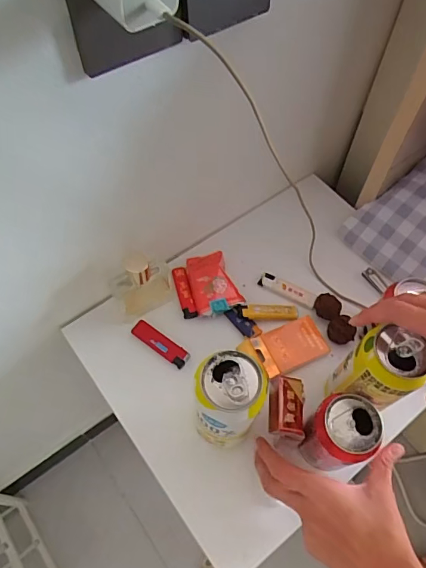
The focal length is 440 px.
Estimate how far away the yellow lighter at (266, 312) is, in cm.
57.4
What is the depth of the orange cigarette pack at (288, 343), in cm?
55.1
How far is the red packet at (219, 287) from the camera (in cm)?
58.6
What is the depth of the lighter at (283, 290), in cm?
59.9
